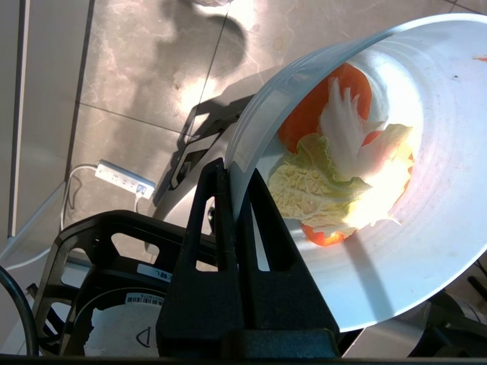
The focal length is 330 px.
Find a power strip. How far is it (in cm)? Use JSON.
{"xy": [111, 173], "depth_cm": 114.1}
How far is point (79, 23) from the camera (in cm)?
84.7
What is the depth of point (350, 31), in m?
0.912
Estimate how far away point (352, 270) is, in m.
0.221
